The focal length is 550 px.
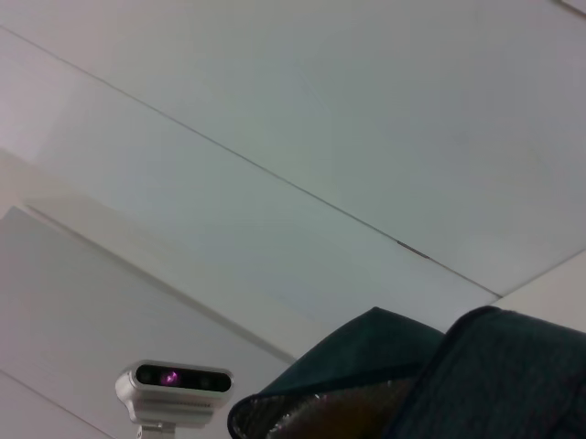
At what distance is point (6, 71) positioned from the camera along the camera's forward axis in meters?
0.801

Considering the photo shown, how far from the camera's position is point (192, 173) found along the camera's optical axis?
797mm

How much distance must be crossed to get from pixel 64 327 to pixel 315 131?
99.3 centimetres

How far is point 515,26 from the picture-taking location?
41.3 centimetres

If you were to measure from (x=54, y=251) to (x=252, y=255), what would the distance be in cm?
67.8

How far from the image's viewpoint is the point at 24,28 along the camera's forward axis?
2.275 feet

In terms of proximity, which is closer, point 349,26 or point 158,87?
point 349,26

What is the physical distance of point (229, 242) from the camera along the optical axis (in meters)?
0.933

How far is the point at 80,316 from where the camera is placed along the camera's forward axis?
1.341 metres

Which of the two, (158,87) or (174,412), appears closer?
(174,412)

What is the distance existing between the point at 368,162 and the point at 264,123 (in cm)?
12.8

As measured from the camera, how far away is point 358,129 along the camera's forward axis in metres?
0.572

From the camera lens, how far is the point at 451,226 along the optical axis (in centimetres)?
63.3

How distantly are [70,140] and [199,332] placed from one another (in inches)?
24.73

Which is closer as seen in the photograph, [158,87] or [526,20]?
[526,20]

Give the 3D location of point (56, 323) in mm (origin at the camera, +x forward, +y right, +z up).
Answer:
(1333, -578, -243)

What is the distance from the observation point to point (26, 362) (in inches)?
51.48

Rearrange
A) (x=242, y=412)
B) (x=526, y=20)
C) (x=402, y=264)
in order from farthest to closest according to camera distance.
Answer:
1. (x=402, y=264)
2. (x=526, y=20)
3. (x=242, y=412)

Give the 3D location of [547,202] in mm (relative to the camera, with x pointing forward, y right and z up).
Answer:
(542, 240, 18)

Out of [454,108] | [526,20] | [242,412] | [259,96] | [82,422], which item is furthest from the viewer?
[82,422]

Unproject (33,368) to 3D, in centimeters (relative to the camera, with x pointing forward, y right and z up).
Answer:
(130.7, -62.0, -34.3)

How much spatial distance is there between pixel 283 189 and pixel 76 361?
864mm

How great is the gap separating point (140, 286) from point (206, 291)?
223 millimetres
